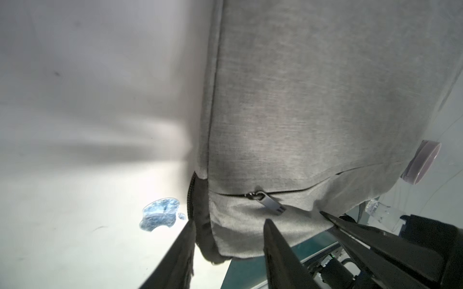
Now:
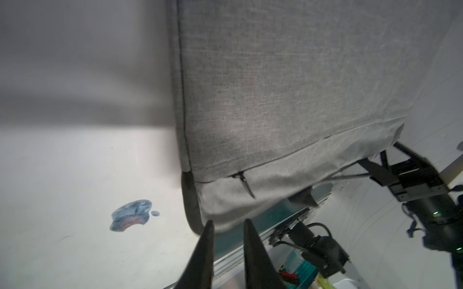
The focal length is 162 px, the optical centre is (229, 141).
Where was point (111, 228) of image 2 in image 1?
[141, 226]
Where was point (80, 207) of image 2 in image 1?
[118, 197]
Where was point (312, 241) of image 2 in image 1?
[351, 284]
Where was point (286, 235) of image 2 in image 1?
[318, 274]
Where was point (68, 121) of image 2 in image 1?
[122, 110]
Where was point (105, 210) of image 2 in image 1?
[138, 204]
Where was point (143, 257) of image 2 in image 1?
hidden
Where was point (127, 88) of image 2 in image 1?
[170, 85]
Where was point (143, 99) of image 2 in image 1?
[182, 95]
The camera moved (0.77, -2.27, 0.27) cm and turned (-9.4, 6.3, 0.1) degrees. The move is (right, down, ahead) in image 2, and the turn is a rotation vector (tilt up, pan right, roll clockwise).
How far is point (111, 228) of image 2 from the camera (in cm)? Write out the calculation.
Same point in image 1: (141, 226)
Lens distortion: small, but non-square pixels can throw off triangulation
Estimated depth ≈ 13.0 cm
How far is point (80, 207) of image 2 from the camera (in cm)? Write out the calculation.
Same point in image 1: (118, 197)
Lens distortion: small
Corrected for the turn = (118, 197) rotated by (9.4, -6.3, -0.1) degrees = (95, 172)
Parallax in y = 172 − 207 = -35 px
Pixels from centre = 172 − 141 = 31 px
Depth = (focal length × move down − pixels from centre × move ahead) / parallax = (162 × (-2.27) − 31 × 0.27) / (-35) = (-367.74 − 8.37) / (-35) = -376.11 / (-35) = 10.7 cm
